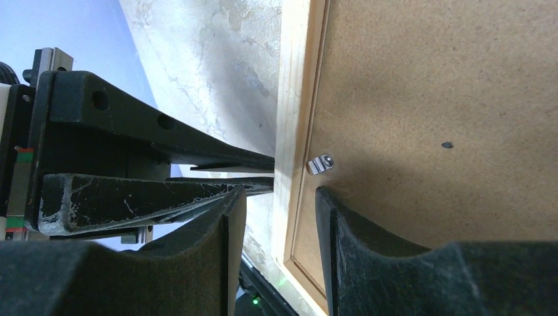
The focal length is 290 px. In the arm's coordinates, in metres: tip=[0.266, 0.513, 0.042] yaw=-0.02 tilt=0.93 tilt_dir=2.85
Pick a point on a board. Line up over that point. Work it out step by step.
Board: pixel (428, 99)
Spot straight below the gripper: (297, 183)
Gap right in the image ≈ 0.049 m
Gap up in the image ≈ 0.066 m
Image right, in the arm's axes = (cos(yaw), sin(yaw)) = (cos(-0.02), sin(-0.02)) = (1.000, -0.020)
Image up, in the arm's axes = (-sin(yaw), cos(yaw)) = (0.020, 1.000)
Move = gap right × image right + gap up × image up = 0.049 × (1.000, -0.020) + 0.066 × (0.020, 1.000) = (0.050, 0.065) m
New position = tip + move = (0.266, 0.513) + (0.050, 0.065) = (0.316, 0.578) m
Length of the move = √(0.050² + 0.065²) = 0.082 m
Lined up to begin with (within 0.02 m)? 0.082 ≥ 0.02, so no
